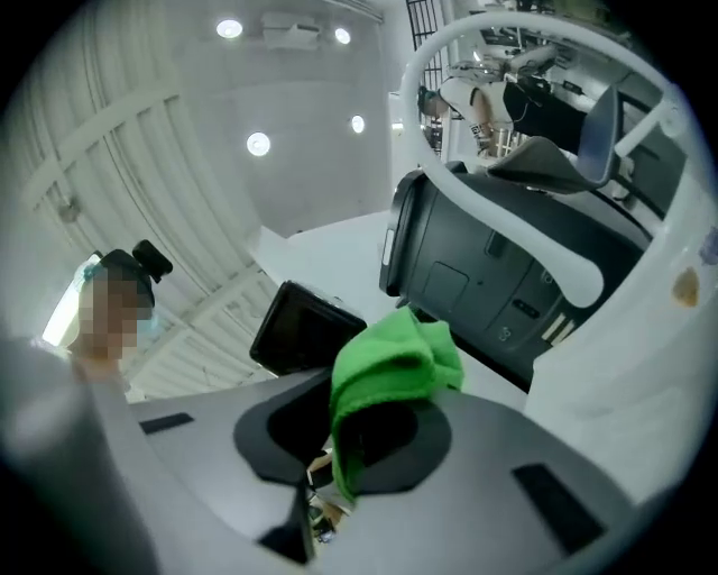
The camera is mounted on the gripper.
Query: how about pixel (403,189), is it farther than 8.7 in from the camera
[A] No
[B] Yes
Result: [B]
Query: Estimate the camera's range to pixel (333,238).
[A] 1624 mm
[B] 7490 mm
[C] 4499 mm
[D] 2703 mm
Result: [D]
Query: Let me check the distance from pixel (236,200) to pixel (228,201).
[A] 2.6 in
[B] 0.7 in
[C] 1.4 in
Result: [A]
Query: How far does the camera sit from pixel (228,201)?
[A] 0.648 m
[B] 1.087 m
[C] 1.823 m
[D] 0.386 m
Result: [B]
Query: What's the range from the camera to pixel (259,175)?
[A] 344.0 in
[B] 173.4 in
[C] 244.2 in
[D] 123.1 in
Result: [D]
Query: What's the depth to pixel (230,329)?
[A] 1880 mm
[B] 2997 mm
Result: [A]
